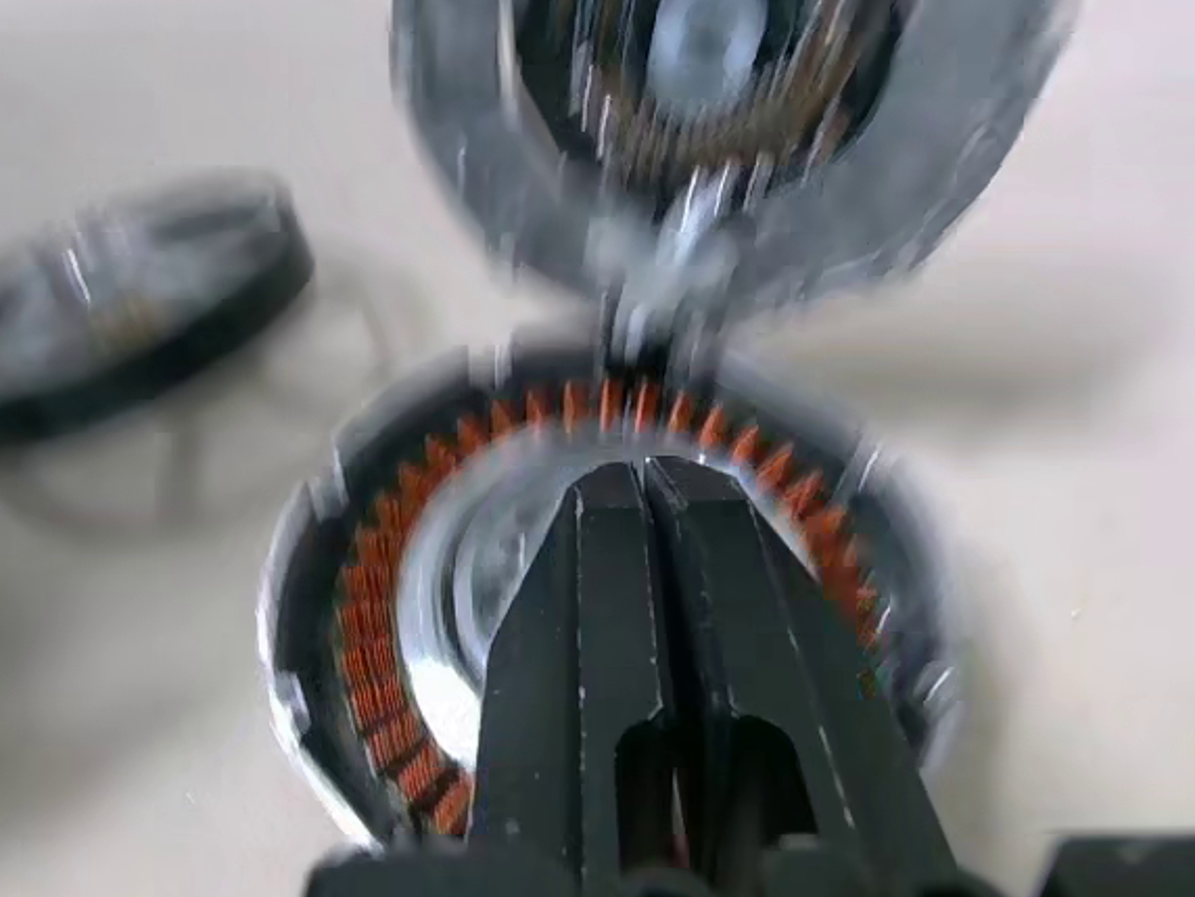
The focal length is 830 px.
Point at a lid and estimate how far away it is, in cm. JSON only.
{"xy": [734, 107], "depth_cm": 12.0}
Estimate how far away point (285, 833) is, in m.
0.119
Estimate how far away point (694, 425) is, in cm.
12.1
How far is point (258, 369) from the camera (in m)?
0.176
